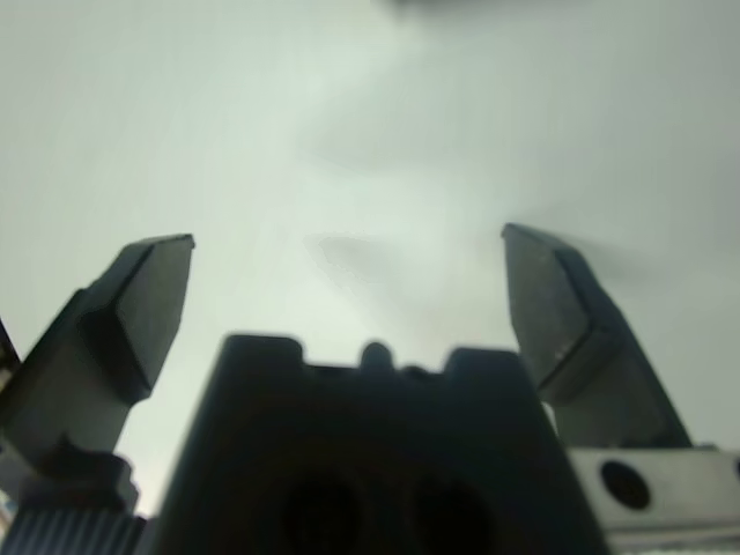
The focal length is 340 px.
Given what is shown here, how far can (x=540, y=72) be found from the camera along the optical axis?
9.9 centimetres

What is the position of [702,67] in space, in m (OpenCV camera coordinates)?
(0.091, -0.055, 0.083)

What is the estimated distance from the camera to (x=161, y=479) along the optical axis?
32.6cm

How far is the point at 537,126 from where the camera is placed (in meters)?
0.104

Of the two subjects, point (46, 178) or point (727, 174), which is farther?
point (46, 178)

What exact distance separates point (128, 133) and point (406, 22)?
15.2 centimetres

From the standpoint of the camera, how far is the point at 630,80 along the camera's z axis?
0.091 metres

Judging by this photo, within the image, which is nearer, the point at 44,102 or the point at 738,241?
the point at 738,241

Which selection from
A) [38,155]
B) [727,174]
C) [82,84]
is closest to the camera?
[727,174]

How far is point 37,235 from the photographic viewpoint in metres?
0.261

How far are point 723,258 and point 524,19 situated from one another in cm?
9.0

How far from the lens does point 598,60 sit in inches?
3.63

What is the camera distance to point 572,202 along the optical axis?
10.7 centimetres

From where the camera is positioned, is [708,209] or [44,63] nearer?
[708,209]

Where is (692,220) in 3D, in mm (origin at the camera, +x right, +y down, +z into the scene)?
(99, -17, 96)

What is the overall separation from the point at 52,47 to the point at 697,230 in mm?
300

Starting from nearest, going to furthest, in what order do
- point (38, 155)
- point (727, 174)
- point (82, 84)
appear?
point (727, 174) → point (82, 84) → point (38, 155)

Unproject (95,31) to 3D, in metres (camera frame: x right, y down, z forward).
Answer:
(-0.126, -0.122, 0.164)

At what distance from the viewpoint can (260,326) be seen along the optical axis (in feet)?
0.620

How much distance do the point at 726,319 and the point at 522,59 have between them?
0.332 ft

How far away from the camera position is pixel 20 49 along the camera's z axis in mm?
193

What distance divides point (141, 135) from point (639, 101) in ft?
0.677

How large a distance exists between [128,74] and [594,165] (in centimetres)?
20.3
